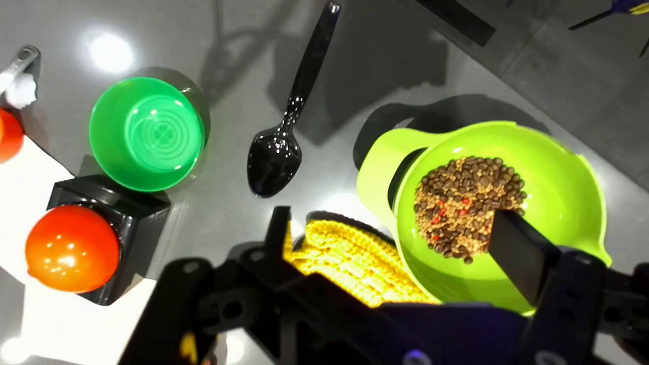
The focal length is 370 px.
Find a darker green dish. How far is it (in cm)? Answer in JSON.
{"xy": [162, 134], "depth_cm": 43.5}
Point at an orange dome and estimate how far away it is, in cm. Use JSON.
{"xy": [73, 249], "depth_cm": 34.4}
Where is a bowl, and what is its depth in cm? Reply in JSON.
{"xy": [562, 187], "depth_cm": 39.7}
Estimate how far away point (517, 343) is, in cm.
8.2
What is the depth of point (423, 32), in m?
0.409
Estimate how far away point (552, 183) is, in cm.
40.4
